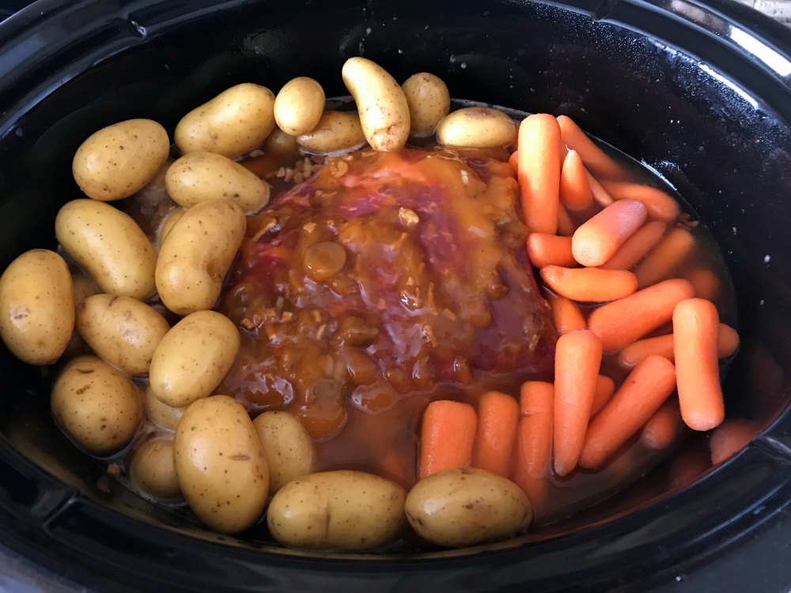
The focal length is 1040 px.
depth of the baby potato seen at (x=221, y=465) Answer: 34.3 cm
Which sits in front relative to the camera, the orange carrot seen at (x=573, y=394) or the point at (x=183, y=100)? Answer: the orange carrot seen at (x=573, y=394)
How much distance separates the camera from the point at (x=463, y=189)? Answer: 43.2 cm
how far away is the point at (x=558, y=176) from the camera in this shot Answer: 45.8 cm
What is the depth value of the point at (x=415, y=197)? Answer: 42.7 cm
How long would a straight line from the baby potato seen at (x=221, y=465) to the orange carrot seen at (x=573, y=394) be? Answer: 13.8 cm
